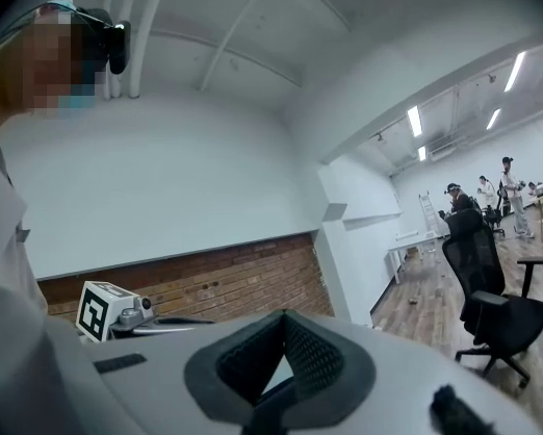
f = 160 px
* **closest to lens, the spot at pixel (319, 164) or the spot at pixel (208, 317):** The spot at pixel (208, 317).
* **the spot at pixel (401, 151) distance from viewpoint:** 415 cm.
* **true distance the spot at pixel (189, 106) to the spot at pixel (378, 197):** 407 cm.
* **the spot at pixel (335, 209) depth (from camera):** 166 cm.
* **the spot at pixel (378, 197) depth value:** 343 cm.
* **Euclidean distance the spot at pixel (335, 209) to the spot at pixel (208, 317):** 156 cm.
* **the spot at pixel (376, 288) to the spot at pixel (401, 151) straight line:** 471 cm.
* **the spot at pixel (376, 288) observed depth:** 224 cm.
